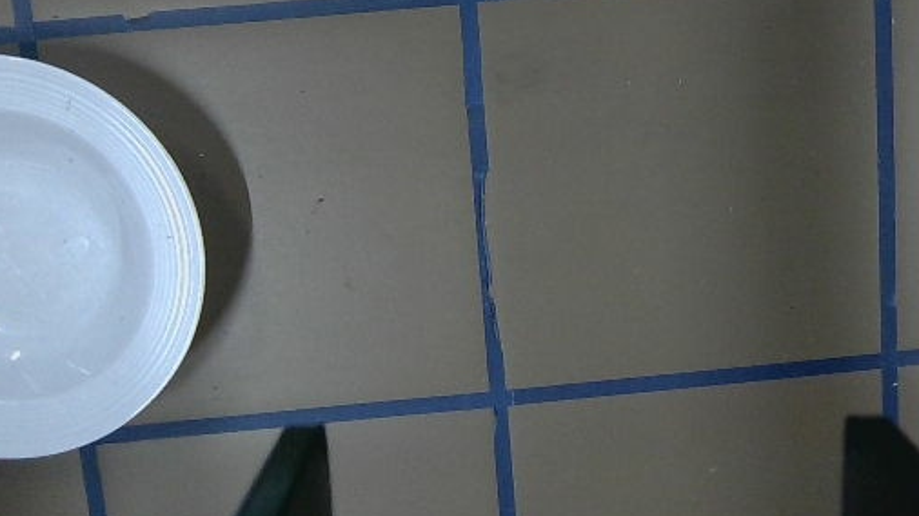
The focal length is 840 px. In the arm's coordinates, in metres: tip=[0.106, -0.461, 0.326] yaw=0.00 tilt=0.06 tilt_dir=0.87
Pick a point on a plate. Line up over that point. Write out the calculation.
Plate: at (42, 253)
Going straight down, the gripper lands at: (516, 199)
Gap right in the picture ≈ -0.269 m
Gap up in the picture ≈ -0.023 m
Picture right, in the arm's axes = (cos(yaw), sin(yaw)) = (cos(0.00), sin(0.00)) = (1.000, 0.000)
Picture up, in the arm's axes = (-sin(yaw), cos(yaw)) = (0.000, 1.000)
Move = gap right × picture right + gap up × picture up = -0.269 × (1.000, 0.000) + (-0.023) × (0.000, 1.000) = (-0.269, -0.023) m
Goal = tip + move = (0.106, -0.461) + (-0.269, -0.023) = (-0.163, -0.484) m
Distance to move = √((-0.269)² + (-0.023)²) = 0.270 m
Lined up already (within 0.02 m)? 0.270 ≥ 0.02, so no
